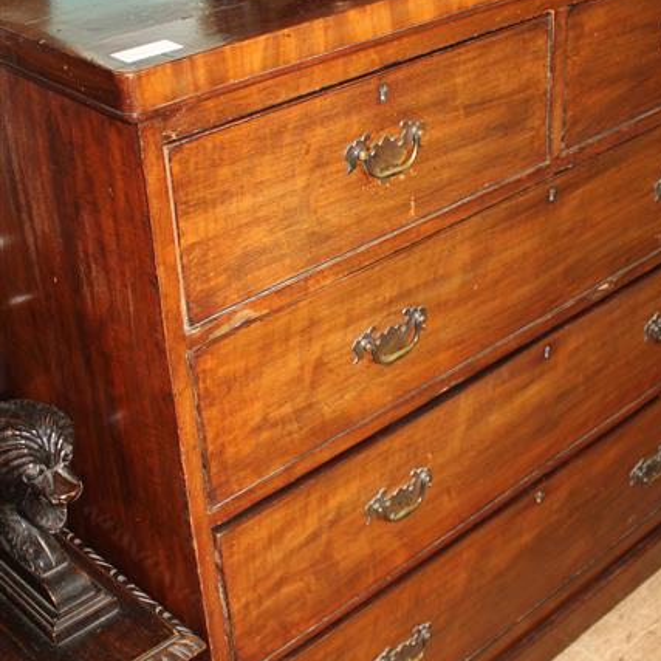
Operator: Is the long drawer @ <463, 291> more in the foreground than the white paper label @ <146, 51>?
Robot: No.
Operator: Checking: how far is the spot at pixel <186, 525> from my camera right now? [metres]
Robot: 2.4 metres.
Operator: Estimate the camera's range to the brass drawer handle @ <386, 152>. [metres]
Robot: 2.4 metres.
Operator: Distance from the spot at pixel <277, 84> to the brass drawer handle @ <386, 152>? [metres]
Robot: 0.2 metres.
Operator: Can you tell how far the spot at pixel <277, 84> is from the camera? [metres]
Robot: 2.2 metres.
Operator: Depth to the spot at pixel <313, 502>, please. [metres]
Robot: 2.5 metres.
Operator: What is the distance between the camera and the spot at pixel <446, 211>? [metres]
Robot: 2.5 metres.
